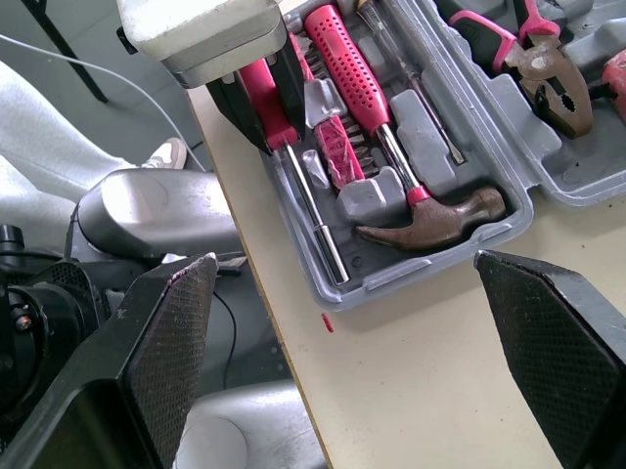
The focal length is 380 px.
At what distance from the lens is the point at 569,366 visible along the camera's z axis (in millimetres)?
66

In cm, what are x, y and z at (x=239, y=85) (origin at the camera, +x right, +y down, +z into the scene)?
(-4.1, -8.2, 20.5)

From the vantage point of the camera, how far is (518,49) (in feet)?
0.68

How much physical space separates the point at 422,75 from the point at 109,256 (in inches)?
12.74

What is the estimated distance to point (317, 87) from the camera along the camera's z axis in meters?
0.24

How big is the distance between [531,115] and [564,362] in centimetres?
17.1

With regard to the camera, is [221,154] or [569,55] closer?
[569,55]

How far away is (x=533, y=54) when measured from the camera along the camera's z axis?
0.665 feet

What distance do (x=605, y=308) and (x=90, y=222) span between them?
0.39 m

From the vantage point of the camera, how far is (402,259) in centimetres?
20.8

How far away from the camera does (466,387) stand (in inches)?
7.57

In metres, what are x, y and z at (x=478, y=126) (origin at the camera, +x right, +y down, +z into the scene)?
(0.086, -0.059, 0.200)

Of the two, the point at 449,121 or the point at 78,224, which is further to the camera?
the point at 78,224

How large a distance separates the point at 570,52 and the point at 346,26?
5.30 inches

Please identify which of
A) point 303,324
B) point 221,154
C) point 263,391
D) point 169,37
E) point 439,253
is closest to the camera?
point 169,37

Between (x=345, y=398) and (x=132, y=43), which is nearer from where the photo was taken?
(x=132, y=43)

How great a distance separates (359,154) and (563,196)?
0.353 ft

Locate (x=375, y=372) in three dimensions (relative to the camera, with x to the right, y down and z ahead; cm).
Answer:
(3.3, 7.4, 20.8)

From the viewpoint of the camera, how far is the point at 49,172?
2.595ft

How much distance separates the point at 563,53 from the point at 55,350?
34.3 centimetres

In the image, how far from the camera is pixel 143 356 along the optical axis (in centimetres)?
6.1

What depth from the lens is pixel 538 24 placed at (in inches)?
7.96

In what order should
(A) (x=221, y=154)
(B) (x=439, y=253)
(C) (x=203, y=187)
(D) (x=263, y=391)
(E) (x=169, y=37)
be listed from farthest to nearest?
1. (C) (x=203, y=187)
2. (D) (x=263, y=391)
3. (A) (x=221, y=154)
4. (B) (x=439, y=253)
5. (E) (x=169, y=37)
